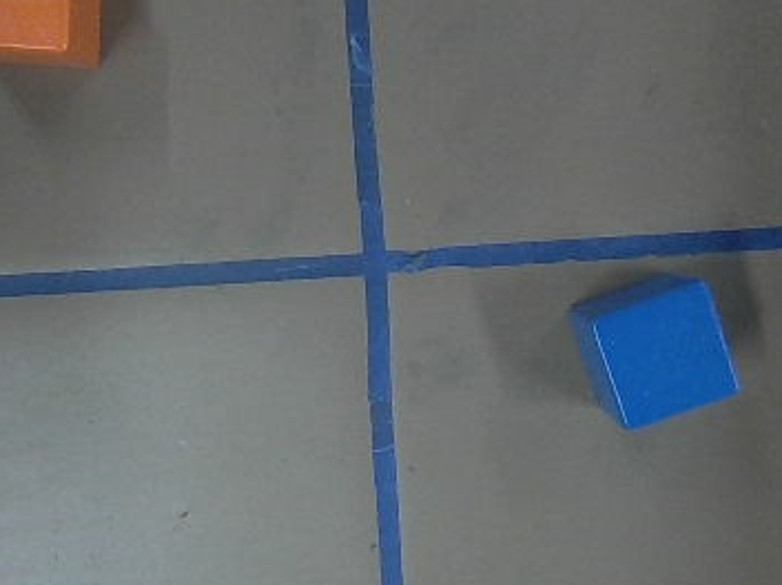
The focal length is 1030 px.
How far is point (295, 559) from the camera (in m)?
0.48
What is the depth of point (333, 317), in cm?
45.9
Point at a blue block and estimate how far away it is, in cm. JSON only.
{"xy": [650, 337], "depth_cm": 41.0}
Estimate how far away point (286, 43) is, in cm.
44.0
